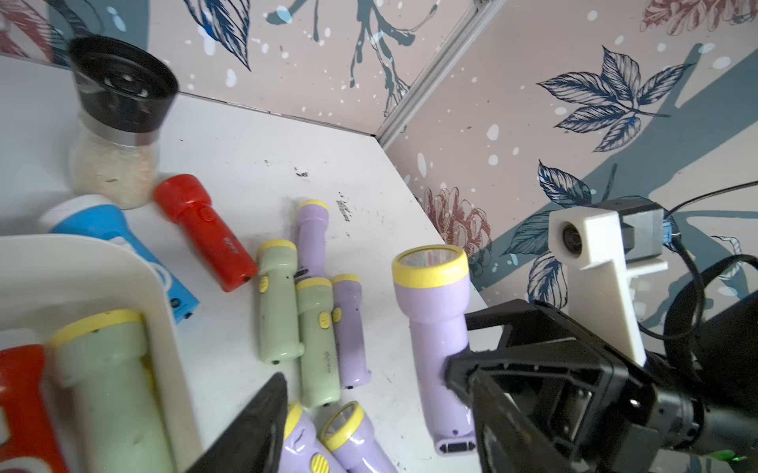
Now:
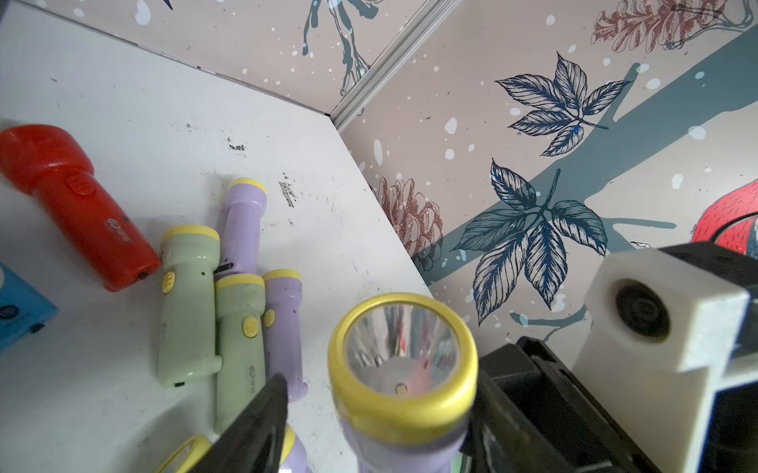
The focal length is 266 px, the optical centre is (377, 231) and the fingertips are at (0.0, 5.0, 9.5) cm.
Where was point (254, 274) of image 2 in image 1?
[324, 278]
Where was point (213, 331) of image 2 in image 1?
[296, 323]
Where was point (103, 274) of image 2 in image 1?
[221, 279]
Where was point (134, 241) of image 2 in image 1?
[241, 253]
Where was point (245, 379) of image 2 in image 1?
[322, 362]
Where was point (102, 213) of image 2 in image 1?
[220, 234]
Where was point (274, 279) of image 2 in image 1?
[339, 282]
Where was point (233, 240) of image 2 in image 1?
[306, 250]
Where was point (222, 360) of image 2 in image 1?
[304, 346]
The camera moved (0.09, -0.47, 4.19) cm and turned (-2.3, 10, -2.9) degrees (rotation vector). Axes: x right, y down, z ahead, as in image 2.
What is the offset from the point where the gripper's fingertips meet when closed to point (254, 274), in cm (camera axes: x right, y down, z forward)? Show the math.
Same point in image 1: (324, 278)
Lens distortion: small
Without the rotation = (324, 278) rotated by (2.3, -10, 2.9) degrees = (272, 265)
Shift in x = 272 - 254 = 18 px
Pixels from centre = 272 - 377 = -105 px
Depth = (focal length × move right - pixels from centre × move ahead) / shift = (266 × 0.09 - (-105) × 4.19) / 18 = (23.94 - (-439.95)) / 18 = 463.89 / 18 = 25.8 cm
Right of the camera ≈ -11.9 cm
Down from the camera ≈ 4.0 cm
Offset = (right, down, depth) - fingertips = (-11.9, 4.0, 25.8) - (0.0, 5.0, 9.5) = (-11.9, -1.0, 16.3) cm
Between the fingers? no
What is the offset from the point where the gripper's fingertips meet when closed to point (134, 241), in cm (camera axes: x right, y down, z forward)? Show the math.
Same point in image 1: (241, 253)
Lens distortion: small
Without the rotation = (241, 253) rotated by (2.3, -10, 2.9) degrees = (176, 235)
Shift in x = 176 - 134 = 42 px
Pixels from centre = 176 - 377 = -201 px
Depth = (focal length × move right - pixels from centre × move ahead) / shift = (266 × 0.09 - (-201) × 4.19) / 42 = (23.94 - (-842.19)) / 42 = 866.13 / 42 = 20.6 cm
Right of the camera = (x - centre x) × depth / focal length = (134 - 377) × 20.6 / 266 = -18.8 cm
Down from the camera = (y - centre y) × depth / focal length = (241 - 231) × 20.6 / 266 = 0.8 cm
Offset = (right, down, depth) - fingertips = (-18.8, 0.8, 20.6) - (0.0, 5.0, 9.5) = (-18.8, -4.2, 11.1) cm
Between the fingers? no
